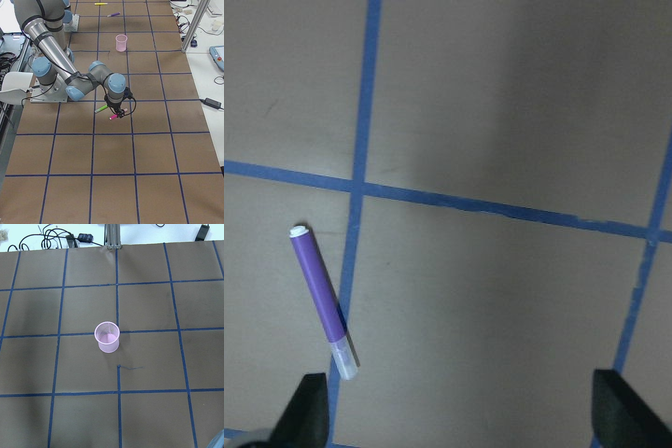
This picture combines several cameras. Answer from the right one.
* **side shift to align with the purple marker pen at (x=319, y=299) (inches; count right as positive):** -3.8
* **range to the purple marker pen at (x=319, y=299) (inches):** 13.6
